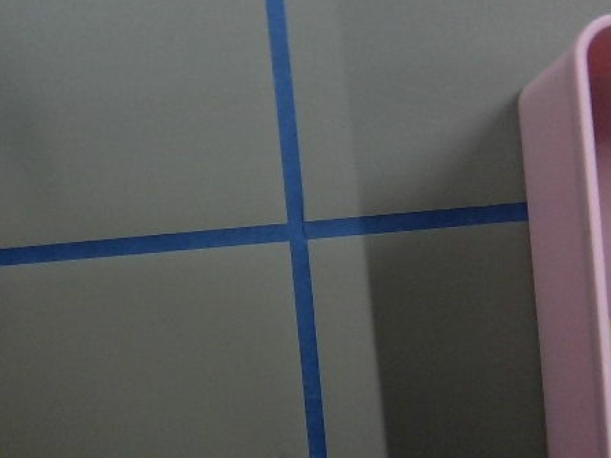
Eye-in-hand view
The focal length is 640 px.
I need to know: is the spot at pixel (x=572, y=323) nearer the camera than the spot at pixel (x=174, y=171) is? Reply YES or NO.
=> YES
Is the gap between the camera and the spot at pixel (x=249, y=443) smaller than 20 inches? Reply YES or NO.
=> YES
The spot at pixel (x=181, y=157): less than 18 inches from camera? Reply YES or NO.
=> YES
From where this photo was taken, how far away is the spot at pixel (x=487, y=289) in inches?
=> 13.6 inches
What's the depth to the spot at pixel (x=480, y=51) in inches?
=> 13.3 inches
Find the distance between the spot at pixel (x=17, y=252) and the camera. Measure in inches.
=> 13.8 inches
